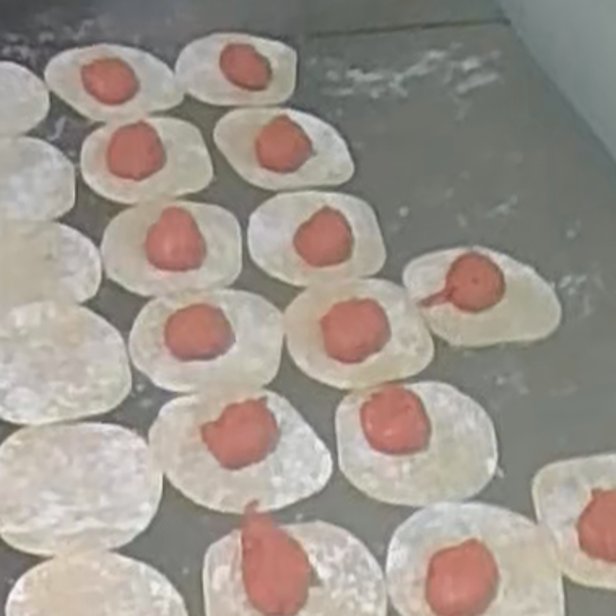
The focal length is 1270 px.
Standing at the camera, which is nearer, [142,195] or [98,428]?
[98,428]

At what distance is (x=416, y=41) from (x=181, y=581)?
49.0cm

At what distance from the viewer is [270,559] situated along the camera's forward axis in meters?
0.587

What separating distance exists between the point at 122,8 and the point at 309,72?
0.183 metres

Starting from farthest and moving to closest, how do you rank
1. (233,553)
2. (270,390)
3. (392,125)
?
(392,125) → (270,390) → (233,553)

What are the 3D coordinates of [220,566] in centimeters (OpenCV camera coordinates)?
(-4.2, 12.3, 60.3)

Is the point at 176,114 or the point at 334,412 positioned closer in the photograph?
the point at 334,412

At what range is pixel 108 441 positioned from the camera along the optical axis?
2.136 feet

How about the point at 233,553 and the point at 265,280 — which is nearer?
the point at 233,553

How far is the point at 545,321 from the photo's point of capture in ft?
2.490

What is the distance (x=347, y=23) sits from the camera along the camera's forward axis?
98.5 cm

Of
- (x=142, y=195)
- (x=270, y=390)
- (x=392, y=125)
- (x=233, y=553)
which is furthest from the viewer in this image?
(x=392, y=125)

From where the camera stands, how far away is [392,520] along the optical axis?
2.095 ft

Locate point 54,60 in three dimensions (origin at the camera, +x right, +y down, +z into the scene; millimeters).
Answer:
(-174, -170, 860)

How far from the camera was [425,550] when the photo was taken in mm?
629

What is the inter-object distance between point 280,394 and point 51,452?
128 mm

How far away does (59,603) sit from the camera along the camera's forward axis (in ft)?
1.891

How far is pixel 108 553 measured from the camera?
1.973 feet

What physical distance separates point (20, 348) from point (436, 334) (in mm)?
237

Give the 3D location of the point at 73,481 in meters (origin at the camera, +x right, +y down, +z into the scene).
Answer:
(-0.117, 0.087, 0.627)

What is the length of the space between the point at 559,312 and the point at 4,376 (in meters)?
0.329

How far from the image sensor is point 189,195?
792 mm

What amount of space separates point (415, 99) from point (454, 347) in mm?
245
